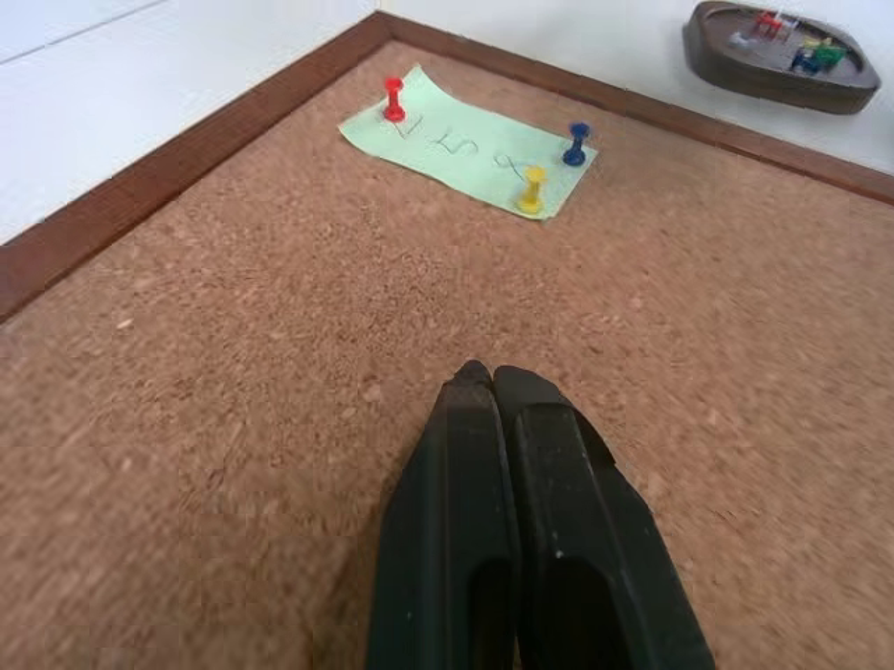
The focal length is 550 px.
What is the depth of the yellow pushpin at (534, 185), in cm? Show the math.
Physical size: about 1.3 cm
Edge pixels: (527, 212), (539, 167)
Size in the image = sqrt((539 - 527)^2 + (212 - 167)^2) = 47 px
Depth = focal length * physical size / size in the image = 550 * 1.3 / 47 = 15.2 cm
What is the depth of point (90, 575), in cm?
8.9
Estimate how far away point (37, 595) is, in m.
0.09
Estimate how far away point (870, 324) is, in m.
0.15
